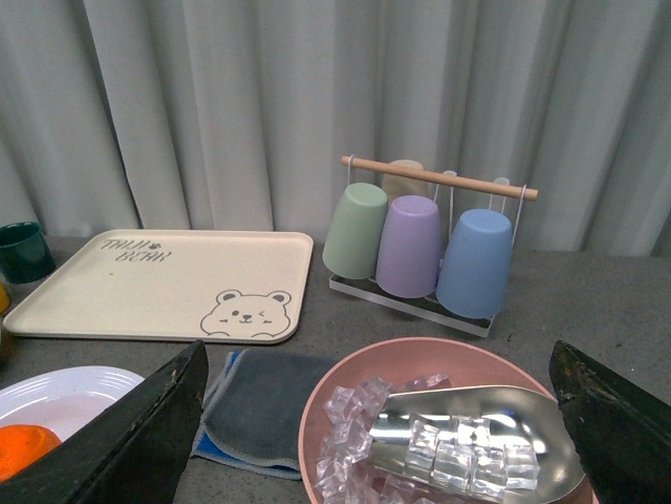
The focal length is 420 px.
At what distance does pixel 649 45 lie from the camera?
551 mm

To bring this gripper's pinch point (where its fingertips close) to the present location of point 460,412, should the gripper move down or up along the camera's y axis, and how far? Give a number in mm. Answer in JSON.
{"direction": "down", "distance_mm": 96}

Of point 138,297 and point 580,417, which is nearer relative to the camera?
point 580,417

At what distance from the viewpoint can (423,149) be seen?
642mm

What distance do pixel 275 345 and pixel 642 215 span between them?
2.015 feet

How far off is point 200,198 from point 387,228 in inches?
15.03

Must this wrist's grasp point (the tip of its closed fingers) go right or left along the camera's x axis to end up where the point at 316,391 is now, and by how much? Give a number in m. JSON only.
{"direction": "left", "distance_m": 0.024}

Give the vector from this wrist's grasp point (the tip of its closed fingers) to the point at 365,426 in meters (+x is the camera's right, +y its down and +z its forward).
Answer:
(0.015, 0.111, 0.229)

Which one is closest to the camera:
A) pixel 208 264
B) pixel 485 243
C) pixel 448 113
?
pixel 485 243

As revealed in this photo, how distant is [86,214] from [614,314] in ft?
2.807

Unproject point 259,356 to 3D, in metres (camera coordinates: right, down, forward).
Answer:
(-0.086, 0.112, 0.470)

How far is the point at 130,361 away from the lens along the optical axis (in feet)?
1.625

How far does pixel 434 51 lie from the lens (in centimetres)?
57.1

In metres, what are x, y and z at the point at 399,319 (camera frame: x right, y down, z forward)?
(0.085, 0.083, 0.555)

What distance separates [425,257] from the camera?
0.481 meters

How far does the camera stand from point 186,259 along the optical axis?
679 mm

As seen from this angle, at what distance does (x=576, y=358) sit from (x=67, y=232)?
877mm

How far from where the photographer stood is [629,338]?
1.714ft

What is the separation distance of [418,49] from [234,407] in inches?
20.29

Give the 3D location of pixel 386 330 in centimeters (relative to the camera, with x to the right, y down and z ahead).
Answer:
(6.5, 9.4, 53.7)

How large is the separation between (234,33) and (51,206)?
467 mm

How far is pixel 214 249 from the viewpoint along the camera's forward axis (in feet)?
2.322

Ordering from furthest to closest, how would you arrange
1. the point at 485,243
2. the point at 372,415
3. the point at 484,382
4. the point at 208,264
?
the point at 208,264
the point at 485,243
the point at 484,382
the point at 372,415

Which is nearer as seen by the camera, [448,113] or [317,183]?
[448,113]

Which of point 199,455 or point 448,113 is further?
point 448,113

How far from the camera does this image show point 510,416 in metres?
0.305

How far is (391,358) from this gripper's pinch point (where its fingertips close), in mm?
288
